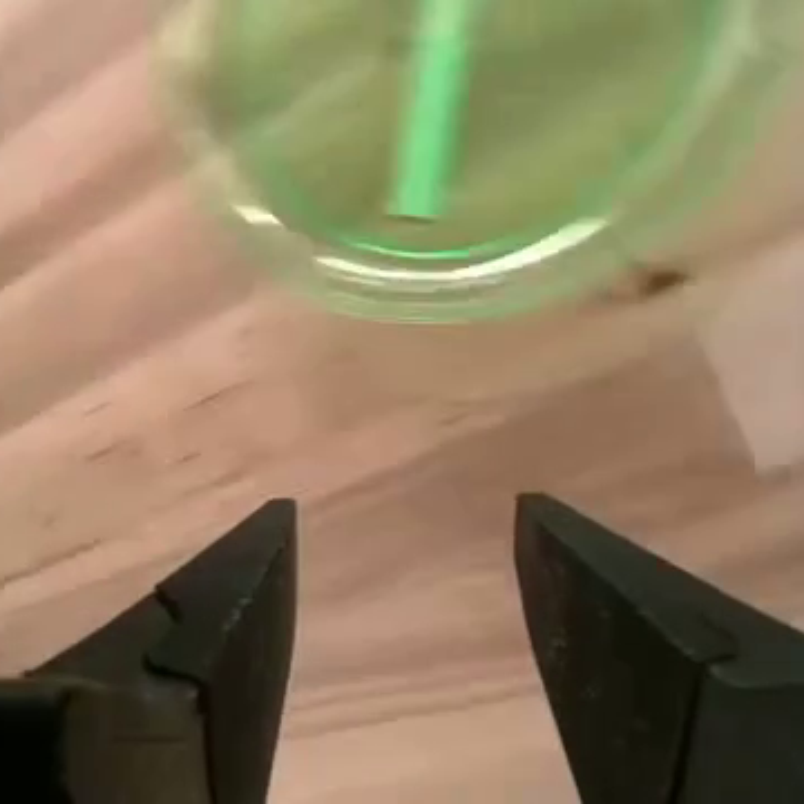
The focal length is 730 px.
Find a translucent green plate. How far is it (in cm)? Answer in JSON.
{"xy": [467, 144], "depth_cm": 17.8}
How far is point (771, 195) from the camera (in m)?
0.15
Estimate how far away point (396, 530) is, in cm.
18.8
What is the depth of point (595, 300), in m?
0.17
